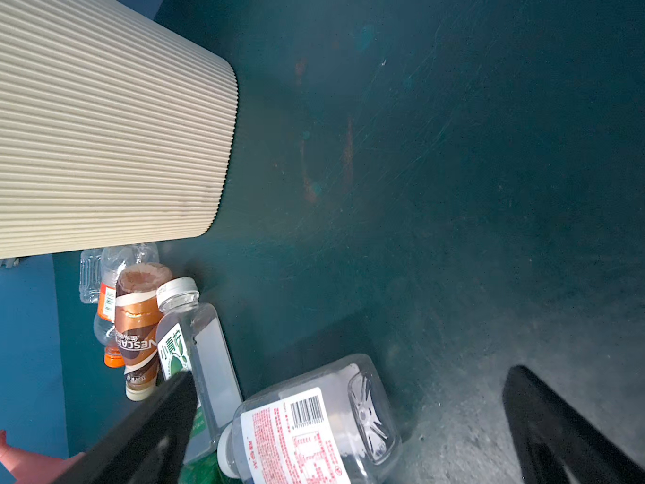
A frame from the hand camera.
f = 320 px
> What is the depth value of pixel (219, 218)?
356 mm
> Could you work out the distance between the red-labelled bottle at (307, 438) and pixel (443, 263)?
133 mm
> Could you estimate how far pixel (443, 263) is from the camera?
197 mm
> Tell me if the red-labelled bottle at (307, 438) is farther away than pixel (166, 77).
no
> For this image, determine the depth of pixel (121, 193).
276 mm
